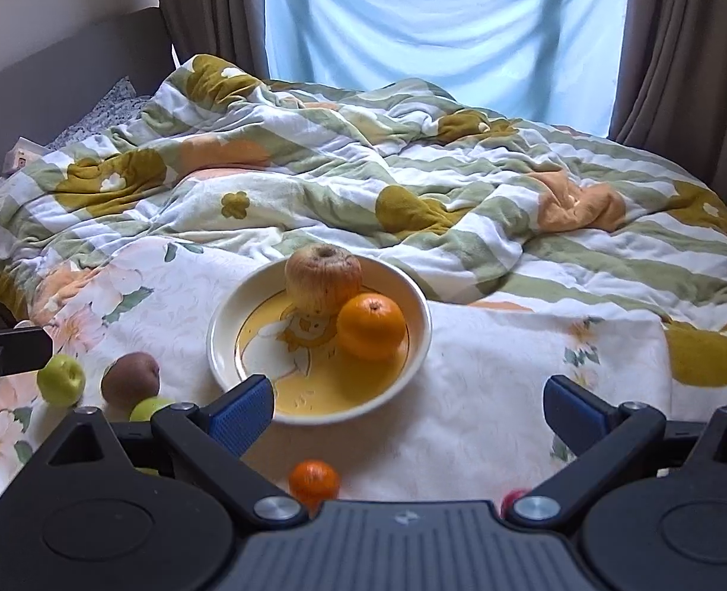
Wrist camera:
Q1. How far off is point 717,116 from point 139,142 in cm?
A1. 167 cm.

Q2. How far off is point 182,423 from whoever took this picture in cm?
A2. 8 cm.

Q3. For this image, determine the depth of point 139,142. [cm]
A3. 106 cm.

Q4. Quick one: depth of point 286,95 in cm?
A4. 120 cm.

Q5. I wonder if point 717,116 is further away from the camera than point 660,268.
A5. Yes.

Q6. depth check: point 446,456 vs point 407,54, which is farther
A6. Point 407,54.

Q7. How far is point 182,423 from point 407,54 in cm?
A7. 157 cm.

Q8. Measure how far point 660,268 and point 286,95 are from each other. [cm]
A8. 108 cm.

